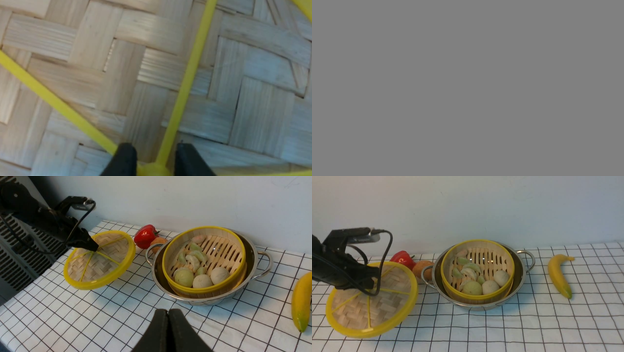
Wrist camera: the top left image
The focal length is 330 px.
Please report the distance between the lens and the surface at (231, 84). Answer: Approximately 13.2 cm.
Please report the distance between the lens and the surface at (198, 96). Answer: Approximately 12.8 cm.
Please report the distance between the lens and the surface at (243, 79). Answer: Approximately 13.3 cm.
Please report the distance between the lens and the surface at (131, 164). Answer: Approximately 9.9 cm.
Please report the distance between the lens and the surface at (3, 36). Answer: Approximately 13.1 cm.
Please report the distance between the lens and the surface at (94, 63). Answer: Approximately 12.8 cm.
